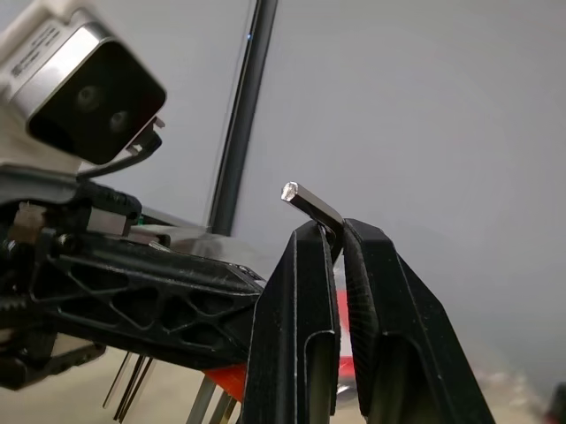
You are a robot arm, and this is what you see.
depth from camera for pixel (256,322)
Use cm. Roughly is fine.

6 cm

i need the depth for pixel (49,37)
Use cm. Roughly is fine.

10 cm

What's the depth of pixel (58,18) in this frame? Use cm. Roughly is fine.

10 cm

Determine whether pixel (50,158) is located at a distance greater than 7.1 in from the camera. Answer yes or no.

No

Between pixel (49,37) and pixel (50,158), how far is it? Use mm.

38 mm

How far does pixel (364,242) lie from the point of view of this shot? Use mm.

78 mm

